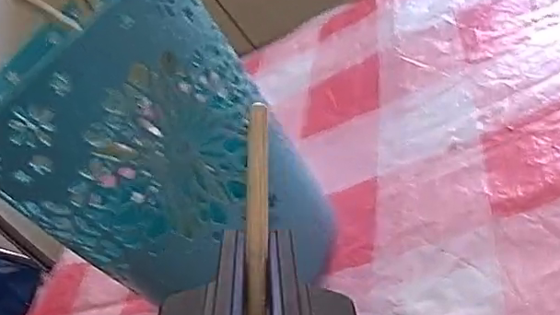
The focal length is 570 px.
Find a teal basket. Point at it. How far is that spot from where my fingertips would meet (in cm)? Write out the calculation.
Where the fingertips would meet: pixel (261, 267), depth ≈ 12.9 cm
Teal basket: pixel (112, 134), depth ≈ 19.4 cm
Ahead = object depth − fingertip depth = 19.4 − 12.9 = 6.5 cm
Right of the fingertips ≈ -5.1 cm
Down from the fingertips ≈ -2.8 cm
Distance = √(ahead² + right² + down²) = √(6.5² + (-5.1)² + (-2.8)²) = 8.7 cm
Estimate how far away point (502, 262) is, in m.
0.20
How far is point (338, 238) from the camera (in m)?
0.27
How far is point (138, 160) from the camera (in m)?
0.20
